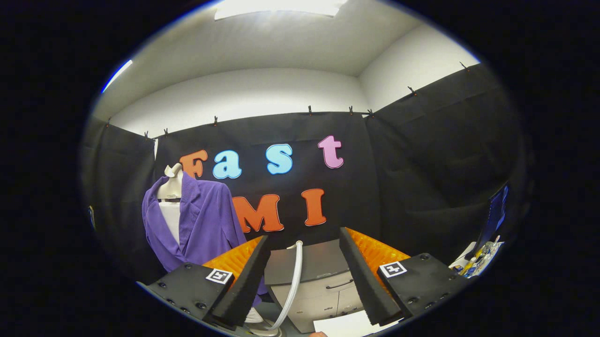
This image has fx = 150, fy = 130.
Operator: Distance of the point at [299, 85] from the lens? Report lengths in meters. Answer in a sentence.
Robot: The distance between the lens and the point at [299, 85] is 1.626 meters.
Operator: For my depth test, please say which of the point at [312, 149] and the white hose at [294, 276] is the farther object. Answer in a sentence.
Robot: Between the point at [312, 149] and the white hose at [294, 276], the object deeper in the scene is the point at [312, 149].
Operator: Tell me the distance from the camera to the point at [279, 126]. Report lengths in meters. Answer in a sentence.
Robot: The scene depth at the point at [279, 126] is 1.166 meters.
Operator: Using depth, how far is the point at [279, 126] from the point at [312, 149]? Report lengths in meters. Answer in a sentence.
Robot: From the point at [279, 126] to the point at [312, 149] it is 0.342 meters.
